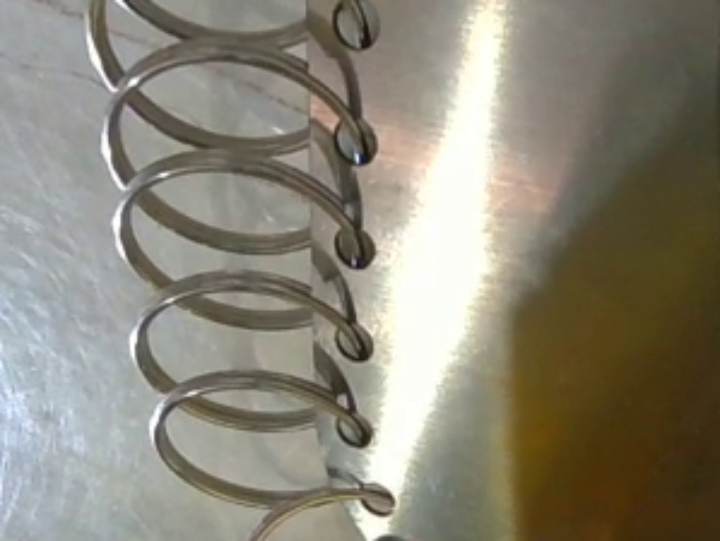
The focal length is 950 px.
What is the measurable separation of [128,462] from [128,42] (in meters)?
0.054

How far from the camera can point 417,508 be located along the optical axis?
0.335ft

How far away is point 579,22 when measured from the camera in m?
0.073

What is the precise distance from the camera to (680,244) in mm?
76

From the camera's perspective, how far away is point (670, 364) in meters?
0.080

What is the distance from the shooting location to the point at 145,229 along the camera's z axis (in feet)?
0.344

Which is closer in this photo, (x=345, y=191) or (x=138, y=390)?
(x=345, y=191)

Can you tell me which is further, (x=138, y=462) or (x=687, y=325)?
(x=138, y=462)

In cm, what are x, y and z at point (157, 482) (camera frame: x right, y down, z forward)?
(-2.5, 2.7, 12.2)

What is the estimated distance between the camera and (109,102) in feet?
0.324

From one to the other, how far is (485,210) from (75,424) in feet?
0.219

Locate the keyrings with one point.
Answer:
[237,210]

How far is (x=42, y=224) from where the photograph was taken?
11.2 cm

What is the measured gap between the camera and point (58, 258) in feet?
0.370

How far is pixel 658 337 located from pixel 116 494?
0.254 feet

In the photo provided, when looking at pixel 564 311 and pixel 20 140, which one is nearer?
pixel 564 311

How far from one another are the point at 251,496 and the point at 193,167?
0.039m

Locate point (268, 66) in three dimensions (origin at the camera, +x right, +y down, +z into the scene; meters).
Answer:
(-0.008, -0.018, 0.087)
